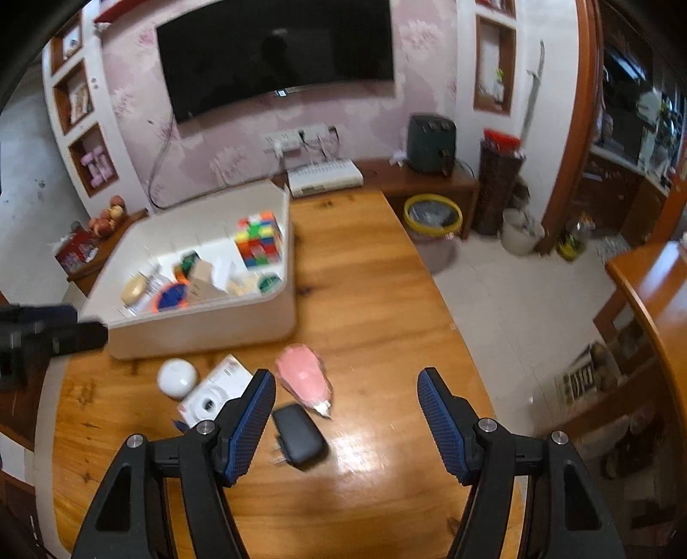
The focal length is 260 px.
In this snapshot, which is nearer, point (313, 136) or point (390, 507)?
point (390, 507)

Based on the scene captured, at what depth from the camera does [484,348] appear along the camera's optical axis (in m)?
0.95

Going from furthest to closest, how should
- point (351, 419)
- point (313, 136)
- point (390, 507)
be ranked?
1. point (313, 136)
2. point (351, 419)
3. point (390, 507)

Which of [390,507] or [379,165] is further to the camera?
[379,165]

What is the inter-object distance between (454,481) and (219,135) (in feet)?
4.87

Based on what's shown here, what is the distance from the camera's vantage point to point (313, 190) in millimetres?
1046

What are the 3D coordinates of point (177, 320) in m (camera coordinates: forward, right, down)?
(0.222, -0.168, 0.016)

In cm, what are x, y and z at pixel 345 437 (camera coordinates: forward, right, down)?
(21.7, -0.2, 12.0)

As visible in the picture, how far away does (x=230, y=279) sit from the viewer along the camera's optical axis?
310 mm

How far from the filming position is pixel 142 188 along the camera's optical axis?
1010 mm

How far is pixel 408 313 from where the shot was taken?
11.74 inches

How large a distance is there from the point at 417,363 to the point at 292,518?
0.19m

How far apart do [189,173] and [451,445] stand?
1553 millimetres

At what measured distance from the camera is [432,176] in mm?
1133

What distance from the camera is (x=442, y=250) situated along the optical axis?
108.2 centimetres

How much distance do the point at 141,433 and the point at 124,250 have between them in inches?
11.77

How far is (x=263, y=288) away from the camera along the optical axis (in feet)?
0.93

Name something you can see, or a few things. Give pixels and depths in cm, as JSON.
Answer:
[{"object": "wooden table", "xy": [365, 280], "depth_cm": 33.5}, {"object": "white bin", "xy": [206, 327], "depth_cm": 23.8}]
